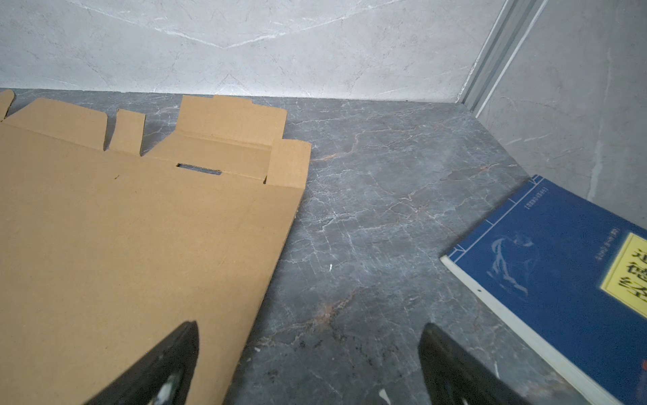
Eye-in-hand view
Q: Relative to the gripper, how far over to the left or right is the book at (546,267)? In mm, please.
A: 200 mm to the right.
Q: Report the depth value at the book at (546,267). In mm, please.
A: 190 mm.
